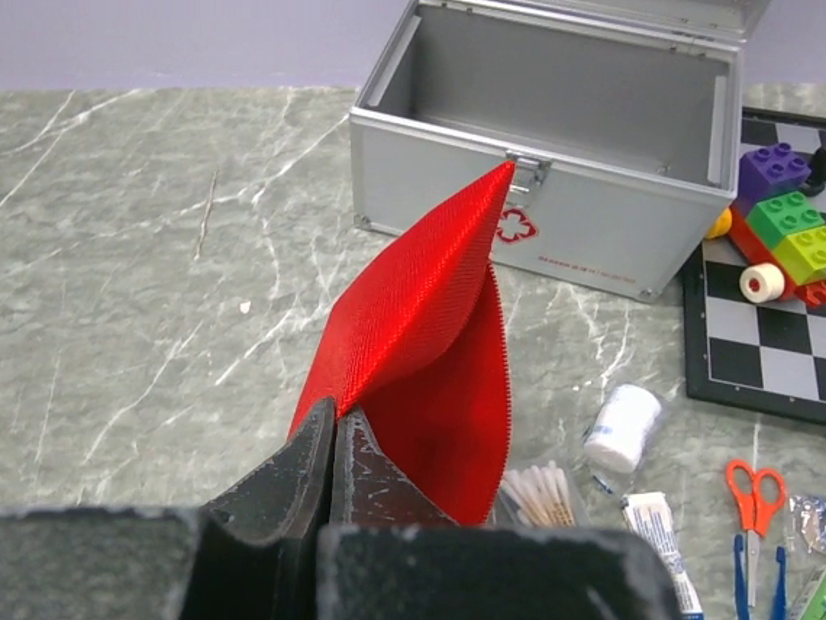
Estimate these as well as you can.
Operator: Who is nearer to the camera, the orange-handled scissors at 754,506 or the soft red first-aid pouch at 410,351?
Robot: The soft red first-aid pouch.
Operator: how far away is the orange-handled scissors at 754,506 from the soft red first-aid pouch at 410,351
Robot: 33.6 cm.
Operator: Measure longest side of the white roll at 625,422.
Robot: 5.7 cm.
